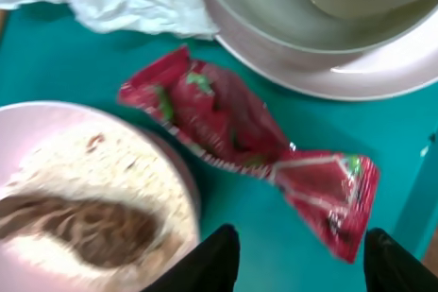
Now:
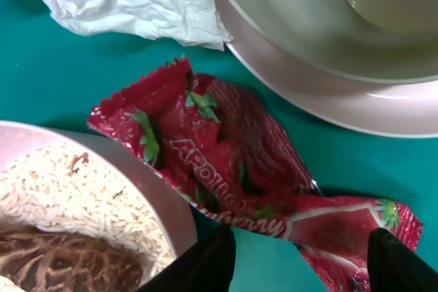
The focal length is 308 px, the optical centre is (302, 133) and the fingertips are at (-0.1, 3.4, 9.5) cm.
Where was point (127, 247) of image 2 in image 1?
[142, 208]
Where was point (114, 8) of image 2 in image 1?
[126, 10]
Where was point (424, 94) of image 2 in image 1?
[374, 66]
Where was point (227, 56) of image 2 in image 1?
[215, 45]
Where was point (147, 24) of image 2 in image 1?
[151, 22]
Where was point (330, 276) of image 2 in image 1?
[310, 214]
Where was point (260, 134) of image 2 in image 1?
[246, 107]
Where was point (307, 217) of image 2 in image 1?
[287, 164]
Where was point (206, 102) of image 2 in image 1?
[203, 79]
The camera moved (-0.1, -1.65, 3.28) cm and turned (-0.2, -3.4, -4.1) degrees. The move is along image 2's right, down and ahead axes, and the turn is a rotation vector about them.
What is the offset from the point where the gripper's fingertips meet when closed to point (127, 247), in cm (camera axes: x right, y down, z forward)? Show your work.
Match in image 1: (142, 208)
Lens distortion: small
Corrected for the turn = (142, 208) rotated by (0.2, 3.4, 4.1) degrees = (160, 194)
Parallax in y = 194 - 247 = -53 px
Pixels from centre = 194 - 133 = 61 px
Depth = (focal length · move down - pixels from centre · move ahead) / parallax = (308 · (-1.65) - 61 · 3.28) / (-53) = (-508.2 - 200.08) / (-53) = -708.28 / (-53) = 13.4 cm
Right of the camera = (x - centre x) · depth / focal length = (127 - 302) · 13.4 / 308 = -7.6 cm
Down from the camera = (y - centre y) · depth / focal length = (247 - 133) · 13.4 / 308 = 5.0 cm
From the fingertips = (right, down, depth) - fingertips = (-7.6, 5.0, 13.4) - (-0.1, 3.4, 9.5) = (-7.5, 1.6, 3.9) cm
Would the fingertips close on that exact spot? no
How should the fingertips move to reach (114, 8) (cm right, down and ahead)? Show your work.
Match in image 1: (126, 10)
Lens distortion: small
Corrected for the turn = (126, 10) rotated by (0.2, 3.4, 4.1) degrees = (158, 1)
Parallax in x = 158 - 114 = 44 px
Pixels from centre = 158 - 302 = -144 px
Depth = (focal length · move right - pixels from centre · move ahead) / parallax = (308 · (-0.1) - (-144) · 3.28) / 44 = (-30.8 - (-472.32)) / 44 = 441.52 / 44 = 10.0 cm
Right of the camera = (x - centre x) · depth / focal length = (114 - 302) · 10.0 / 308 = -6.1 cm
Down from the camera = (y - centre y) · depth / focal length = (8 - 133) · 10.0 / 308 = -4.1 cm
From the fingertips = (right, down, depth) - fingertips = (-6.1, -4.1, 10.0) - (-0.1, 3.4, 9.5) = (-6.0, -7.5, 0.5) cm
Would the fingertips close on that exact spot? no
